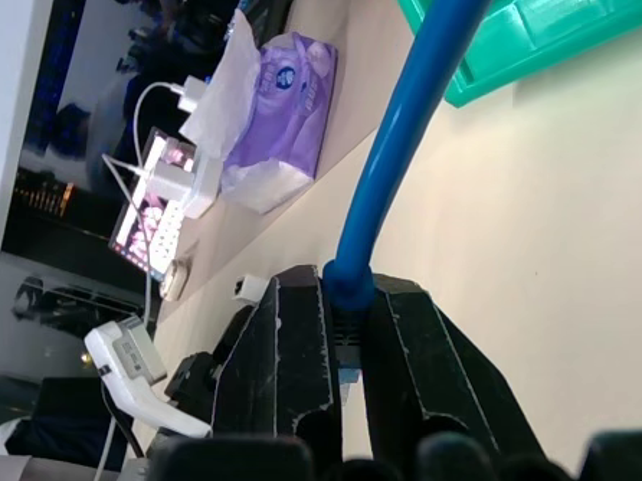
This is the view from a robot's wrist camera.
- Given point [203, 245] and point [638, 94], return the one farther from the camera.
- point [203, 245]
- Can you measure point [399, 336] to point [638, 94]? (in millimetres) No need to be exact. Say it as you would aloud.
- one hundred fifty-one millimetres
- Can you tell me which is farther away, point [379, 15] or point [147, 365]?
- point [379, 15]
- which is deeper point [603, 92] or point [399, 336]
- point [603, 92]
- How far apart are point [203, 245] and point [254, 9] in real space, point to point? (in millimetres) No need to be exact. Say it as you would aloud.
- two hundred fifty millimetres
